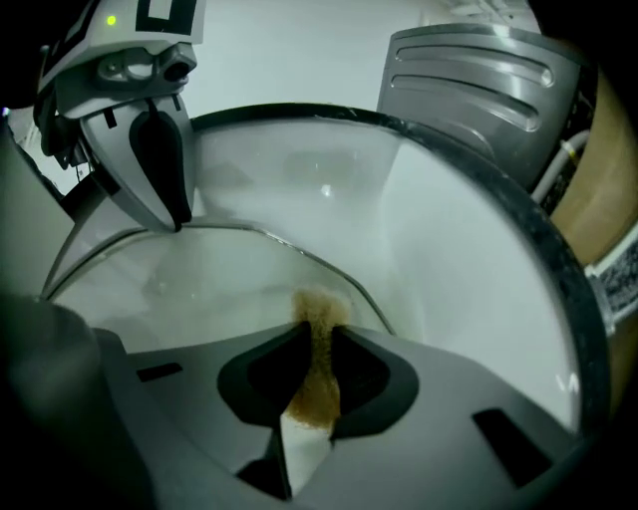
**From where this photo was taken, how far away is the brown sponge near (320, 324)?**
roughly 104 mm

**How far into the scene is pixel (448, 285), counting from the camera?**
roughly 90 mm

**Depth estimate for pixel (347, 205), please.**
roughly 163 mm

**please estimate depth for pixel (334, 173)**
roughly 149 mm

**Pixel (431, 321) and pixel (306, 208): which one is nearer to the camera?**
pixel (431, 321)

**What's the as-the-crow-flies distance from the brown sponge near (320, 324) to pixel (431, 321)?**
roughly 89 mm

